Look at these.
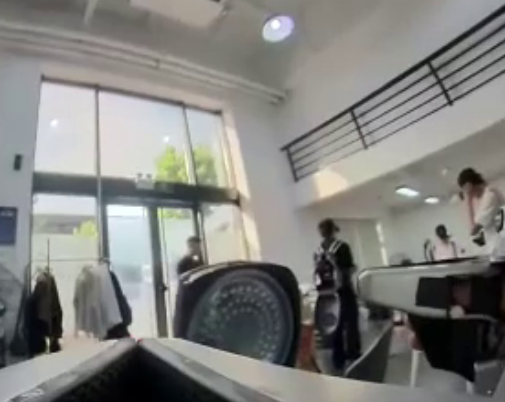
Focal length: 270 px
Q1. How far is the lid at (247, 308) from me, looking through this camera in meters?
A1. 0.49 meters.

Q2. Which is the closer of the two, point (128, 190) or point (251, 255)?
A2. Point (128, 190).

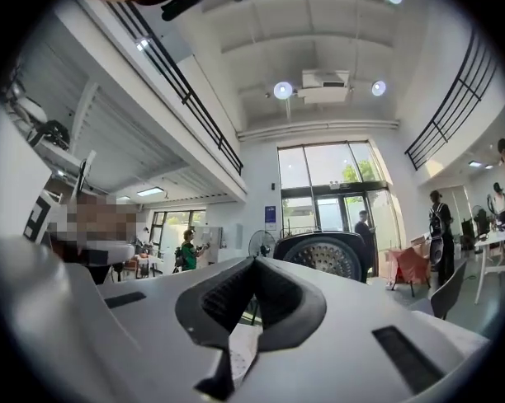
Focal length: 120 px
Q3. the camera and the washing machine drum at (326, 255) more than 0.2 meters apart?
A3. Yes.

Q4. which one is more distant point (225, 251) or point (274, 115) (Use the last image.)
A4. Point (274, 115).

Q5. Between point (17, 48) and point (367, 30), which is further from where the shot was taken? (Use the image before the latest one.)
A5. Point (367, 30).

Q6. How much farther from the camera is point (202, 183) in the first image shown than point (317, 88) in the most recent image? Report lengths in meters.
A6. 2.17 meters.

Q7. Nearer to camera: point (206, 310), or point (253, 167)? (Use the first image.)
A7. Point (206, 310).

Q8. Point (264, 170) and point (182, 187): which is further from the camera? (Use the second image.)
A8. Point (264, 170).

